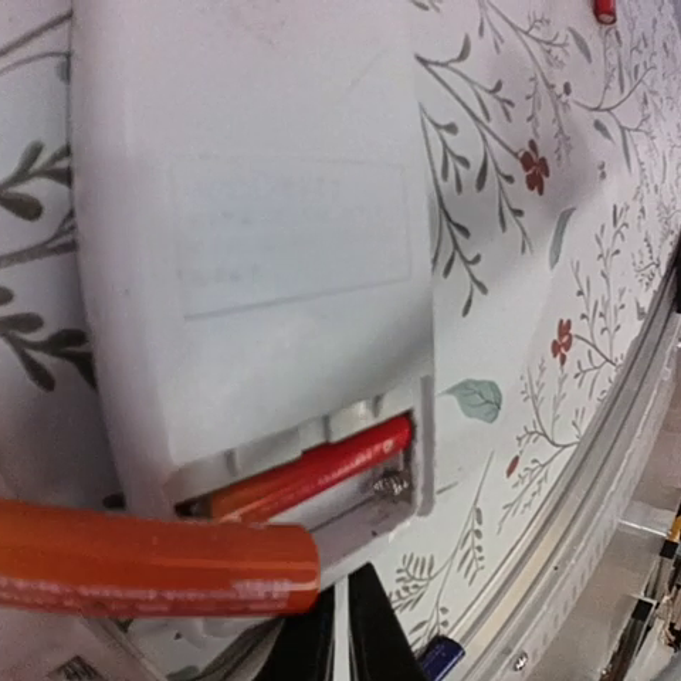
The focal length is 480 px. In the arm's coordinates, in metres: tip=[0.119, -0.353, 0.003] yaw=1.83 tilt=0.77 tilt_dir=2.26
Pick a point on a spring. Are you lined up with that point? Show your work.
Spring: at (389, 488)
Where the gripper would land, going straight down: (330, 571)
Error right in the picture ≈ 0.004 m
Error up in the picture ≈ 0.025 m
Picture right, in the arm's axes = (cos(yaw), sin(yaw)) = (cos(1.83), sin(1.83)) = (-0.256, 0.967)
Picture up, in the arm's axes = (-sin(yaw), cos(yaw)) = (-0.967, -0.256)
Move = error right * picture right + error up * picture up = 0.004 * (-0.256, 0.967) + 0.025 * (-0.967, -0.256) = (-0.025, -0.003) m
Goal = tip + move = (0.119, -0.353) + (-0.025, -0.003) = (0.094, -0.356) m
Length of the move = sqrt((-0.025)^2 + (-0.003)^2) = 0.025 m
Lined up (within 0.02 m)? 0.025 >= 0.02, so no
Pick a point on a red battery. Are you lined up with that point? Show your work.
Red battery: at (328, 470)
Where the gripper would land, going straight down: (330, 571)
Error right in the picture ≈ -0.014 m
Error up in the picture ≈ 0.035 m
Picture right, in the arm's axes = (cos(yaw), sin(yaw)) = (cos(1.83), sin(1.83)) = (-0.256, 0.967)
Picture up, in the arm's axes = (-sin(yaw), cos(yaw)) = (-0.967, -0.256)
Move = error right * picture right + error up * picture up = -0.014 * (-0.256, 0.967) + 0.035 * (-0.967, -0.256) = (-0.030, -0.022) m
Goal = tip + move = (0.119, -0.353) + (-0.030, -0.022) = (0.089, -0.375) m
Length of the move = sqrt((-0.030)^2 + (-0.022)^2) = 0.037 m
Lined up (within 0.02 m)? 0.037 >= 0.02, so no
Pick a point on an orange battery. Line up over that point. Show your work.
Orange battery: at (102, 552)
Where the gripper would land, going straight down: (330, 571)
Error right in the picture ≈ -0.048 m
Error up in the picture ≈ 0.034 m
Picture right, in the arm's axes = (cos(yaw), sin(yaw)) = (cos(1.83), sin(1.83)) = (-0.256, 0.967)
Picture up, in the arm's axes = (-sin(yaw), cos(yaw)) = (-0.967, -0.256)
Move = error right * picture right + error up * picture up = -0.048 * (-0.256, 0.967) + 0.034 * (-0.967, -0.256) = (-0.021, -0.055) m
Goal = tip + move = (0.119, -0.353) + (-0.021, -0.055) = (0.098, -0.408) m
Length of the move = sqrt((-0.021)^2 + (-0.055)^2) = 0.059 m
Lined up before the move (within 0.02 m)? 0.059 >= 0.02, so no
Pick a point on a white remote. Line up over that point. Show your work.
White remote: at (260, 213)
Where the gripper would land, going straight down: (330, 571)
Error right in the picture ≈ -0.025 m
Error up in the picture ≈ 0.071 m
Picture right, in the arm's axes = (cos(yaw), sin(yaw)) = (cos(1.83), sin(1.83)) = (-0.256, 0.967)
Picture up, in the arm's axes = (-sin(yaw), cos(yaw)) = (-0.967, -0.256)
Move = error right * picture right + error up * picture up = -0.025 * (-0.256, 0.967) + 0.071 * (-0.967, -0.256) = (-0.062, -0.042) m
Goal = tip + move = (0.119, -0.353) + (-0.062, -0.042) = (0.057, -0.395) m
Length of the move = sqrt((-0.062)^2 + (-0.042)^2) = 0.075 m
Lined up before the move (within 0.02 m)? 0.075 >= 0.02, so no
